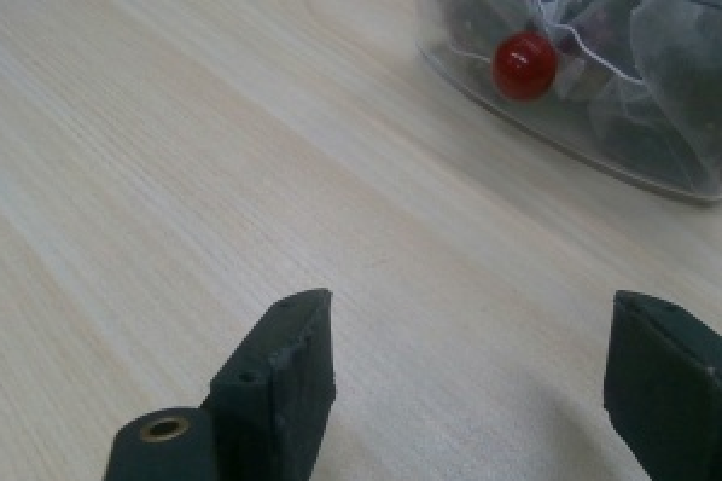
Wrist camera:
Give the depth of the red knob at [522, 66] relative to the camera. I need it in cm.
13.3 centimetres
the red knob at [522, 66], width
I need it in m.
0.016 metres
